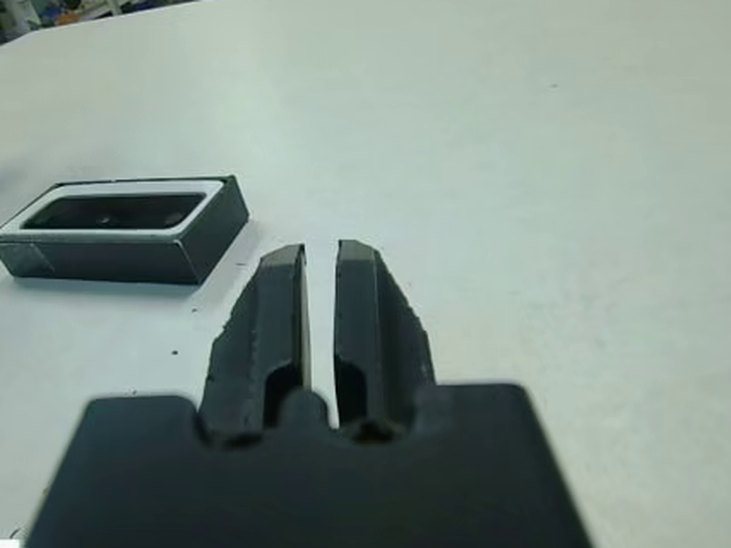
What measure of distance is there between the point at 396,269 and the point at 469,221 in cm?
3.7

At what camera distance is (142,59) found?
1.646 feet

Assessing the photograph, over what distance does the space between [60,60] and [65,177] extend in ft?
1.26

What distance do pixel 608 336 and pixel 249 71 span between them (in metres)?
0.35

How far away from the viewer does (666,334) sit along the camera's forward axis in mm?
142

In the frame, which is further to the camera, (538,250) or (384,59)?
(384,59)

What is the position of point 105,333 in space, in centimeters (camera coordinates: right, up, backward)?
(-9.7, -2.2, -18.2)

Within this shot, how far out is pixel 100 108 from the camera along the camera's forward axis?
0.40 m

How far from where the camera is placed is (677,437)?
0.12 metres

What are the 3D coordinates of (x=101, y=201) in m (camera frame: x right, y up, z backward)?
(-0.118, 0.033, -0.219)

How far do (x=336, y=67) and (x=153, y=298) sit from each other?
0.24 m

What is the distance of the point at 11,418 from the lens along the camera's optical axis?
0.513ft

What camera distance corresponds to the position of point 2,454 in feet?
0.48

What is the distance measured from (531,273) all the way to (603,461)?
0.07 meters

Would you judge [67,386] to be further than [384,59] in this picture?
No

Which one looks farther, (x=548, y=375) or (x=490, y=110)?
(x=490, y=110)

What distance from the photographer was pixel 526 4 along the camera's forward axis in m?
0.39

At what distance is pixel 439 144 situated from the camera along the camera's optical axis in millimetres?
248

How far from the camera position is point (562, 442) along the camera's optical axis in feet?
0.41

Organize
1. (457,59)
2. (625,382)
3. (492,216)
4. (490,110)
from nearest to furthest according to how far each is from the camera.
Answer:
(625,382), (492,216), (490,110), (457,59)

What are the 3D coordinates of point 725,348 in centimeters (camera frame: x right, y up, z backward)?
(9.0, -1.9, -13.6)

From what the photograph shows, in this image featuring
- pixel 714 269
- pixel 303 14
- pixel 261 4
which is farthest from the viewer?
pixel 261 4

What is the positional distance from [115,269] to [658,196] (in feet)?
0.68
